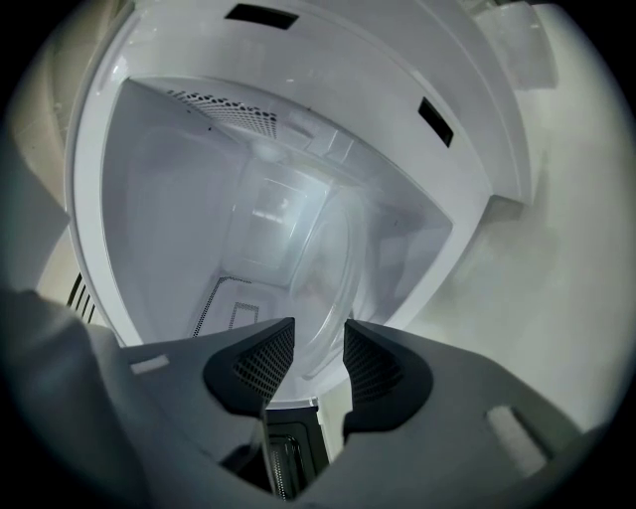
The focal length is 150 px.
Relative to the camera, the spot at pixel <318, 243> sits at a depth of 0.293 m.
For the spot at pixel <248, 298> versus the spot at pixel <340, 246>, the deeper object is the spot at pixel <248, 298>.
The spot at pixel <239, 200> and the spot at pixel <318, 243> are 0.182 m apart.
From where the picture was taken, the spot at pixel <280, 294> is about 0.367 m away.
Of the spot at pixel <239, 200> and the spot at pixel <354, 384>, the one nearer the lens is the spot at pixel <354, 384>.
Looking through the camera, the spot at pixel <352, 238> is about 0.195 m away.
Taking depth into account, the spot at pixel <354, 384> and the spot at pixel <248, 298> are 0.303 m apart.
